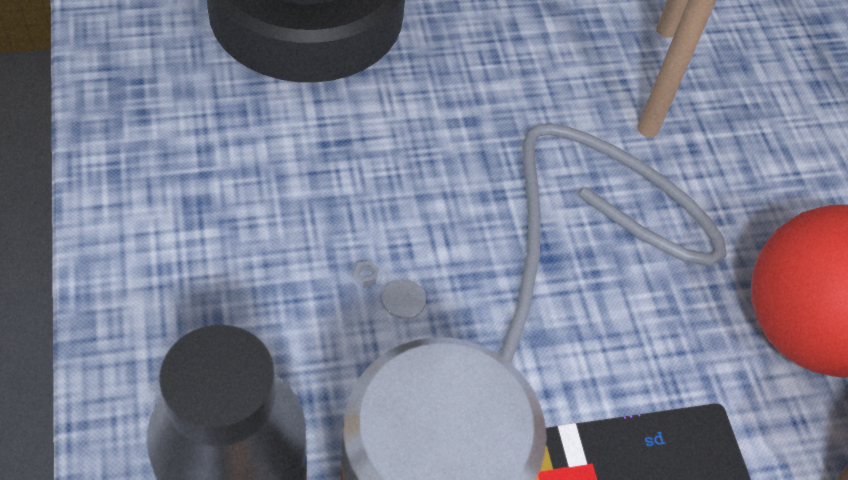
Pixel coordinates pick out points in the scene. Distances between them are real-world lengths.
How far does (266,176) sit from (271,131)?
0.086 ft

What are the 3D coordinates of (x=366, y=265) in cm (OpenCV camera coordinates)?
(-2.4, 1.1, 44.4)

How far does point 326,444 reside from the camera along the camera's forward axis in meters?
0.40

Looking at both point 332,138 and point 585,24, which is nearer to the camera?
point 332,138

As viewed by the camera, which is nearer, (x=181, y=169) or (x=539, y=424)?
(x=539, y=424)

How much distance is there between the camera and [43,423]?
51.92 inches

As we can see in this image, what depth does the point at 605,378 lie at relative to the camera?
16.91 inches

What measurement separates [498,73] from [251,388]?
0.28 m

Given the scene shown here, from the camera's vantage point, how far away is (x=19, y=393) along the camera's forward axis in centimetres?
133.8

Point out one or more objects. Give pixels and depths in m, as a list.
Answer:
- nut (366, 267): 0.446 m

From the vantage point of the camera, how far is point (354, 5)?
48.5cm

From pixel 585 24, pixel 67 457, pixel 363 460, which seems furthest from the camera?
pixel 585 24

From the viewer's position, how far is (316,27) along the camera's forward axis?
47.6cm

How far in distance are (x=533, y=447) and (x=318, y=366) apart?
0.17 meters

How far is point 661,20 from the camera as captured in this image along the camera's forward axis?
53.7cm

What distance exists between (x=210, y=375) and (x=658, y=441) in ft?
0.69

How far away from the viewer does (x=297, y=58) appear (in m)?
0.48

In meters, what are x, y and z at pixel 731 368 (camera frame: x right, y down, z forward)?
(0.129, 0.054, 0.438)
